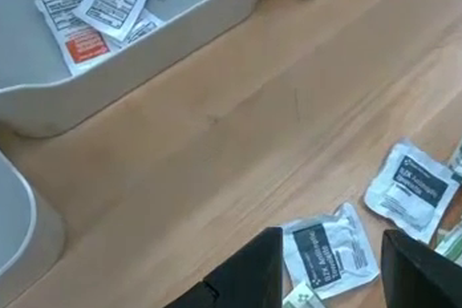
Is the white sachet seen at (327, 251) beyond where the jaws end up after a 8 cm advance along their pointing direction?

yes

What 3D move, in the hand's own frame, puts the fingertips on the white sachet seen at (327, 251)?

0.8 cm to the right, then 7.5 cm down, then 13.6 cm forward

